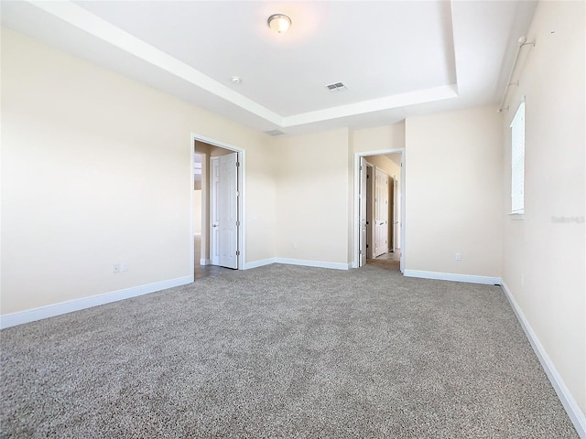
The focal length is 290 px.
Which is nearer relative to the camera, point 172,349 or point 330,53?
point 172,349

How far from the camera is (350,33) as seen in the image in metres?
3.00

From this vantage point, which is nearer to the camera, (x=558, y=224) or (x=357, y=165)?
(x=558, y=224)

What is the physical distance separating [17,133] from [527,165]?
4.85 metres

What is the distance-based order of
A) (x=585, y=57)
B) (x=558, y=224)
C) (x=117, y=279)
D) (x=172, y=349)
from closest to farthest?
(x=585, y=57) → (x=558, y=224) → (x=172, y=349) → (x=117, y=279)

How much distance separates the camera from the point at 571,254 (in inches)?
62.0

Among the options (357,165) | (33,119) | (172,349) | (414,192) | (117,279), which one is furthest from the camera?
(357,165)

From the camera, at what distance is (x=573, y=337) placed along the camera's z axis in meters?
1.53

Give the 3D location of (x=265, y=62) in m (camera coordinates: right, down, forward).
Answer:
(-0.34, -1.97, 3.59)

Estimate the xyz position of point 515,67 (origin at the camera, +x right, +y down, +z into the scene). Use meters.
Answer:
(2.46, -1.68, 3.16)

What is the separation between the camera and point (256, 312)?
3160 millimetres

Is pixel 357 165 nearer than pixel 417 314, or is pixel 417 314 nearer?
pixel 417 314

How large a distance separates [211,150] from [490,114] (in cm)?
515

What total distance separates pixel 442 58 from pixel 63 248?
192 inches

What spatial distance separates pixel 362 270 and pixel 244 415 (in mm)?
4365

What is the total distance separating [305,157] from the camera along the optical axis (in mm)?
6121

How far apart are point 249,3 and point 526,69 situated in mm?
2670

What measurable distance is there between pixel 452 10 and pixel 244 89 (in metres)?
2.86

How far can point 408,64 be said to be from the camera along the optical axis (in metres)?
3.62

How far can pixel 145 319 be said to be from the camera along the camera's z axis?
9.66ft

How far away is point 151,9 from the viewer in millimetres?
2670

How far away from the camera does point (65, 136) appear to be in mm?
3113

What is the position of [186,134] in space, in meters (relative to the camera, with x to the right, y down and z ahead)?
(-1.66, -1.32, 4.46)
